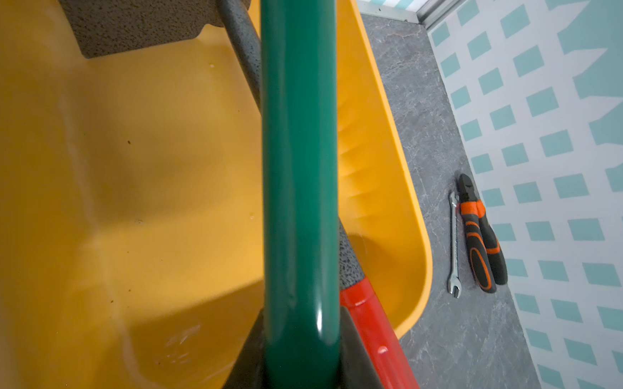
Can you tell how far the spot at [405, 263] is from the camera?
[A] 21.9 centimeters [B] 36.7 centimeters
A
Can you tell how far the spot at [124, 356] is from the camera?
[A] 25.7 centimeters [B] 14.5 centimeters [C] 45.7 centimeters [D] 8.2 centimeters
B
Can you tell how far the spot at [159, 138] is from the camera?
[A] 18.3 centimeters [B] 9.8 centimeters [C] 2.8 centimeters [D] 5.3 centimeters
A
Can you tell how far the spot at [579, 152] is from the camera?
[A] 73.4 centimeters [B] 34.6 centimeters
B
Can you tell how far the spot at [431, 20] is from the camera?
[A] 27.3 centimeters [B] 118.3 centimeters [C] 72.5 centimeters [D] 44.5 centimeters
D
